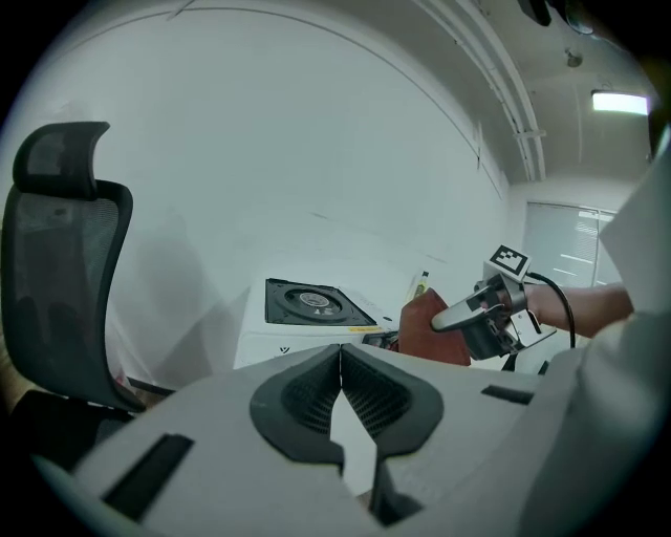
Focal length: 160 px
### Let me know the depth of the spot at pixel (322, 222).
It's about 24.5 inches away.

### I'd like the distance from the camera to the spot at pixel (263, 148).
Roughly 18.5 inches.

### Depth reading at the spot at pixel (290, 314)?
That's 10.6 inches.

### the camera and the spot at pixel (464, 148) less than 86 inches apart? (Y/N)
Y

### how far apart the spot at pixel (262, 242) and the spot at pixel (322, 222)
approx 9.6 inches

